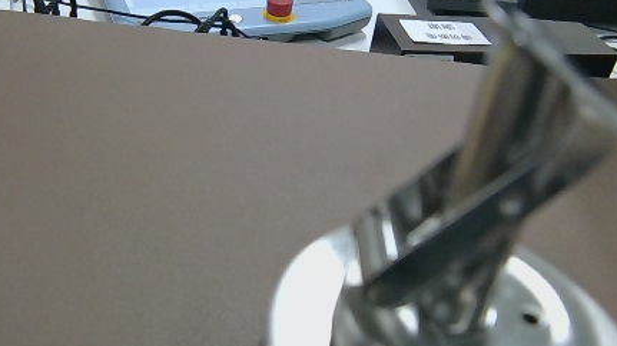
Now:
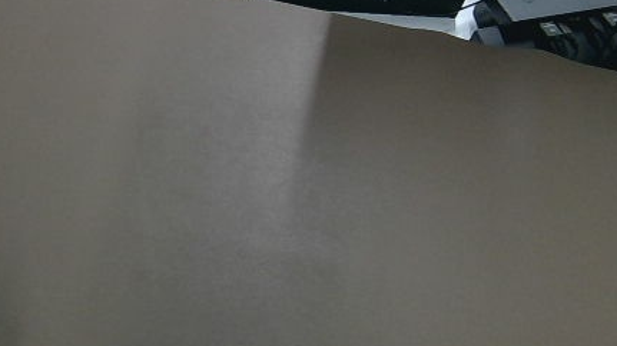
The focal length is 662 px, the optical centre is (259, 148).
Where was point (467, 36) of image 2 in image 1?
hidden
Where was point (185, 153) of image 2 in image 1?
hidden
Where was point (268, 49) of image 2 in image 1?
[467, 100]
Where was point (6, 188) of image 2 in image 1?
[211, 249]
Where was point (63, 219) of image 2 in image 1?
hidden
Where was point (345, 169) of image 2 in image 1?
out of view
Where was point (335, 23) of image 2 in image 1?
hidden
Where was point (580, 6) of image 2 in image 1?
out of view
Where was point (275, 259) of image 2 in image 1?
out of view
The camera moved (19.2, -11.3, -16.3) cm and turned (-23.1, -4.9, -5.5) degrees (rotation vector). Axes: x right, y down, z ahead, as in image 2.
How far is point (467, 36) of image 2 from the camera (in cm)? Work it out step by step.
Match in image 1: hidden, so can't triangulate
Estimated depth ≈ 74.4 cm
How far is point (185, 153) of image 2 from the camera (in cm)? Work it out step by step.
Match in image 1: hidden, so can't triangulate
Estimated depth ≈ 51.6 cm
